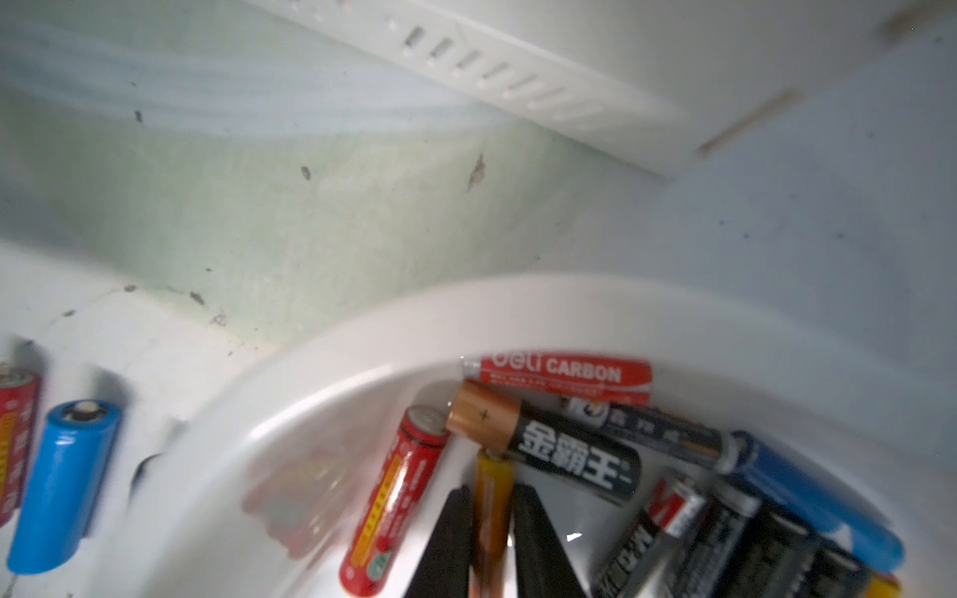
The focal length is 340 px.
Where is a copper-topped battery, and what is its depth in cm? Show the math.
Pixel: (483, 418)
Opposite edges: (452, 404), (515, 429)
Apparent size = sqrt((515 - 452)^2 + (429 - 404)^2) = 68 px
Real size: about 1.6 cm
Distance from the camera = focal length * real size / apparent size = 340 * 1.6 / 68 = 8.0 cm
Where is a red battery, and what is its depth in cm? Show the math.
Pixel: (420, 441)
Opposite edges: (372, 492), (413, 510)
Apparent size = sqrt((413 - 372)^2 + (510 - 492)^2) = 45 px
Real size: about 1.2 cm
Distance from the camera = focal length * real size / apparent size = 340 * 1.2 / 45 = 9.1 cm
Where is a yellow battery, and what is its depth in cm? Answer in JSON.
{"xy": [493, 468], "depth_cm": 8.2}
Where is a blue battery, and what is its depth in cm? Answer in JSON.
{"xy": [765, 470], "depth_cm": 8.4}
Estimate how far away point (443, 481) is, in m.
0.098
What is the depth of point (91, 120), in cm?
10.0
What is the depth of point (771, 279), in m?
0.087
